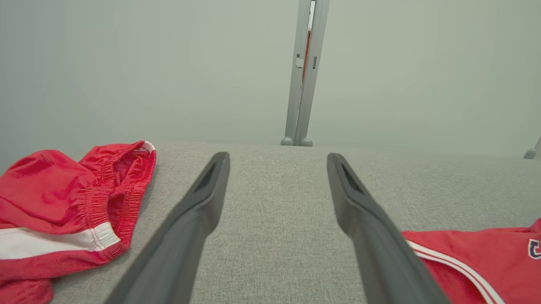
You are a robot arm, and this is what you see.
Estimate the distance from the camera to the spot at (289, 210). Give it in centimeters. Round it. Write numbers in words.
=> thirty centimetres
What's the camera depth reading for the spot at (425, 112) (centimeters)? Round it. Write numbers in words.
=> eighty centimetres
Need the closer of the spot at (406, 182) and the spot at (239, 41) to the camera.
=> the spot at (406, 182)
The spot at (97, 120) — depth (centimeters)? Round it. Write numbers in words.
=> seventy-two centimetres
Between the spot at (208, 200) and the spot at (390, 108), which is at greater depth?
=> the spot at (390, 108)
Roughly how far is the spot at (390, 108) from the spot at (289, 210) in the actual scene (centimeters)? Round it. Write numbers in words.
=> sixty-four centimetres
